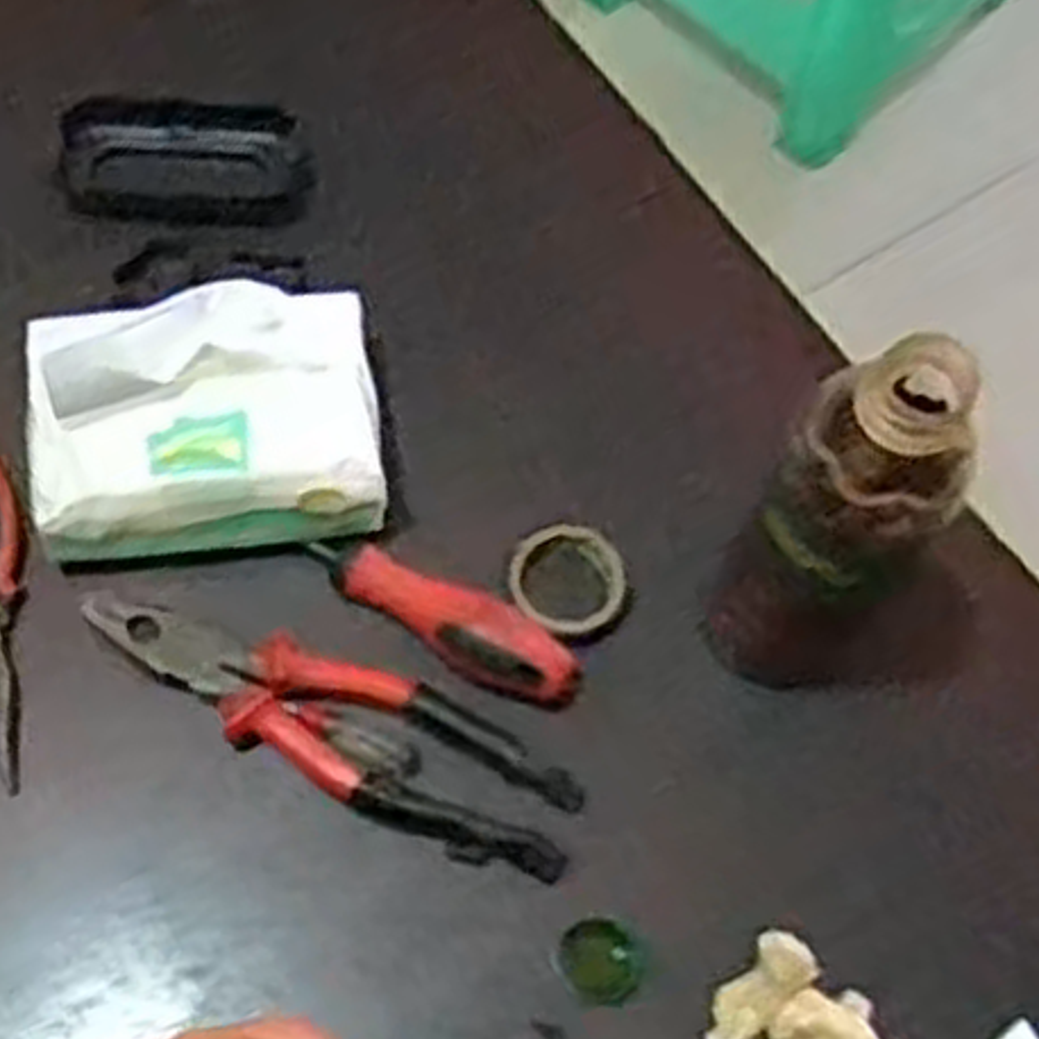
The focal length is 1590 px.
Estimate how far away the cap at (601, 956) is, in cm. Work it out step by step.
Opposite edges: (557, 961), (645, 961)
Physical span parallel to the image plane ≈ 3.3 cm
Span in pixels = 645 − 557 = 88 px
Distance from the camera = focal length × physical span / span in pixels = 1590 × 3.3 / 88 = 59.6 cm
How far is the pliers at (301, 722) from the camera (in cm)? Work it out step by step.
Opposite edges: (84, 602), (577, 807)
Physical span parallel to the image plane ≈ 21.2 cm
Span in pixels = √((577 − 84)² + (807 − 602)²) = 534 px
Distance from the camera = focal length × physical span / span in pixels = 1590 × 21.2 / 534 = 63.1 cm
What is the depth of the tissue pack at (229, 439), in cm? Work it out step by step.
Opposite edges: (25, 422), (381, 422)
Physical span parallel to the image plane ≈ 14.3 cm
Span in pixels = 381 − 25 = 356 px
Distance from the camera = focal length × physical span / span in pixels = 1590 × 14.3 / 356 = 63.9 cm
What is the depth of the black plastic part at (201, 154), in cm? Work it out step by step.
Opposite edges: (57, 161), (312, 169)
Physical span parallel to the image plane ≈ 11.8 cm
Span in pixels = √((312 − 57)² + (169 − 161)²) = 255 px
Distance from the camera = focal length × physical span / span in pixels = 1590 × 11.8 / 255 = 73.6 cm
